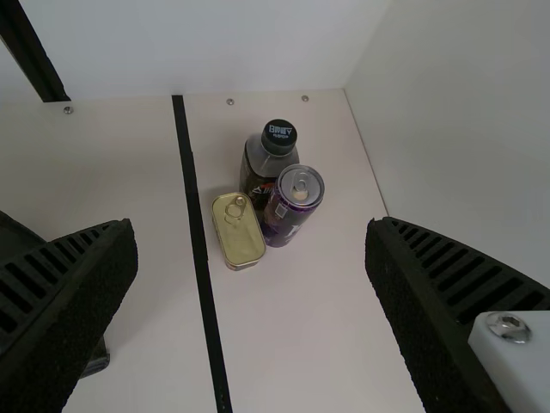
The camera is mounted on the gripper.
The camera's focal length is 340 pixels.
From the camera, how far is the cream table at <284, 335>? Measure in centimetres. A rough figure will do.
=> 46 centimetres or so.
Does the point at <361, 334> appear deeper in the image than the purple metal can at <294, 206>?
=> Yes
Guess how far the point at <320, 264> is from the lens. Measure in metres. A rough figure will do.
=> Looks like 0.51 metres.
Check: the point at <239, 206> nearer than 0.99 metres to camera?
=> Yes
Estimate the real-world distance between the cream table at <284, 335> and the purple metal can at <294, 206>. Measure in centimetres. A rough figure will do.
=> 20 centimetres
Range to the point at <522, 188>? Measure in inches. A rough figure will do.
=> The depth is 13 inches.
